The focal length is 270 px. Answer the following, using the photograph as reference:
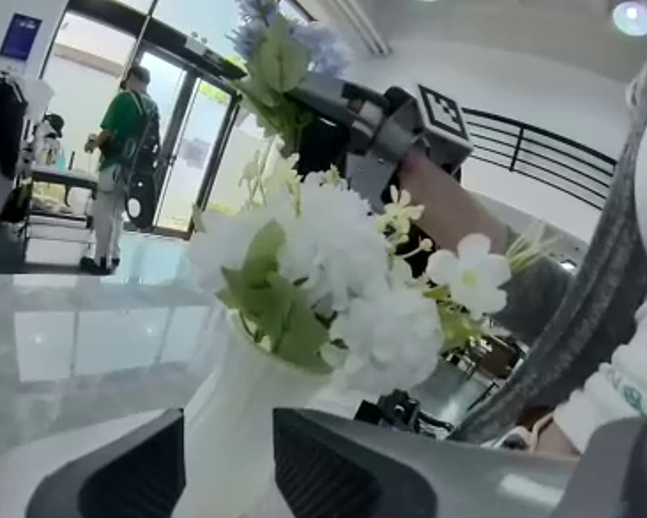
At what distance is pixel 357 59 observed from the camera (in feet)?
15.819

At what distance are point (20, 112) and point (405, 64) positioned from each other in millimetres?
5647

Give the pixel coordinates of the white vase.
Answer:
(223, 434)

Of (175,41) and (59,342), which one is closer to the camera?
(59,342)

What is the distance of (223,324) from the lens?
1.914 ft

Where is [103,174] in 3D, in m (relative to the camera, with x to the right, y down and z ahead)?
(-1.595, -0.701, 1.527)

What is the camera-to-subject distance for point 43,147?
1448 mm

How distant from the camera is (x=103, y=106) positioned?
2.162 meters

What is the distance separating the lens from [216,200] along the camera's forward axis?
3899 millimetres

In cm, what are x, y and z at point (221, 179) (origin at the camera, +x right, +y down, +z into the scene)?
(-149.3, -125.9, 384.4)

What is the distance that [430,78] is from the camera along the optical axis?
428.3 centimetres

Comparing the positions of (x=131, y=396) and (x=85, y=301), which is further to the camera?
(x=85, y=301)

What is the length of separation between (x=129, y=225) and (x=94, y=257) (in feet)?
4.536

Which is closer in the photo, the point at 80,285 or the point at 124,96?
the point at 80,285

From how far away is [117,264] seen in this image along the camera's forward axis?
195.0 cm

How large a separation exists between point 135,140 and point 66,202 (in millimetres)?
930

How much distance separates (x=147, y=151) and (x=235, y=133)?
2250mm

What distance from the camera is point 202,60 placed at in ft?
9.350
